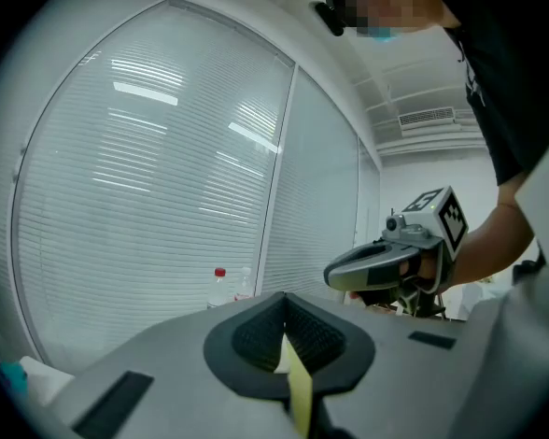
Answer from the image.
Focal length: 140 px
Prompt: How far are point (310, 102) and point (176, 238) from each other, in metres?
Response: My estimate is 1.243 m.

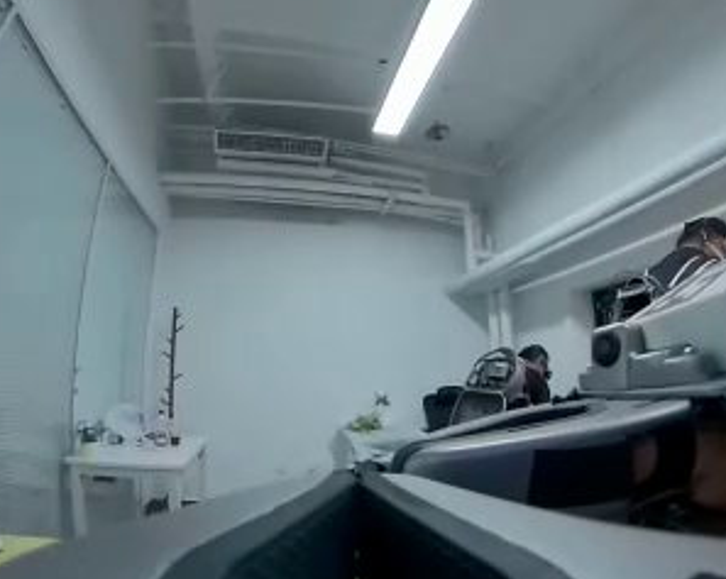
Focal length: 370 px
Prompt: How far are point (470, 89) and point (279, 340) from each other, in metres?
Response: My estimate is 2.697 m.

